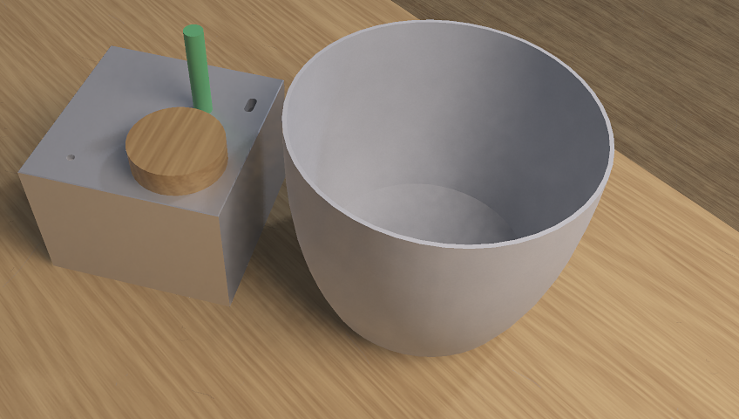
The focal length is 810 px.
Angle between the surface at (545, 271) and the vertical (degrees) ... 4
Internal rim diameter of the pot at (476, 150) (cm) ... 15.4
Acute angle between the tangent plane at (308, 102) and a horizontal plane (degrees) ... 88
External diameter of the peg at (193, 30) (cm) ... 1.0
